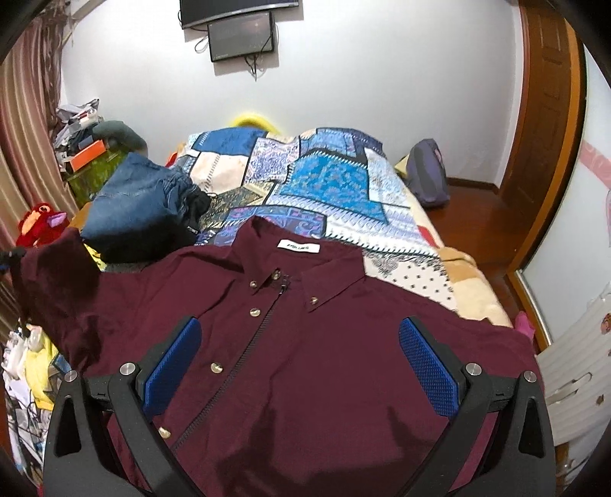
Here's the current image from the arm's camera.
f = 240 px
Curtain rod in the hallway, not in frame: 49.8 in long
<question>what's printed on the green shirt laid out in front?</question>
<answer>The shirt in front is maroon, not green, and it has no visible print, just buttons and a zipper.</answer>
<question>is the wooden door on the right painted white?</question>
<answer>No, it's brown.</answer>
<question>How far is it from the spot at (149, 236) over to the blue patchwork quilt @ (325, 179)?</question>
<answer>0.448 metres</answer>
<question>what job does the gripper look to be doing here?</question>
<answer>It looks like handling or folding clothes on a bed.</answer>
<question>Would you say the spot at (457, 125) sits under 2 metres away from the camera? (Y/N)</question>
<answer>Y</answer>
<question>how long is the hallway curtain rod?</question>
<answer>49.8 in</answer>
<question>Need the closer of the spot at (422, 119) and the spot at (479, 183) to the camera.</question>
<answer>the spot at (422, 119)</answer>
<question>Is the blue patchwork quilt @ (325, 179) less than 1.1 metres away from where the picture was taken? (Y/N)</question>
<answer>Y</answer>
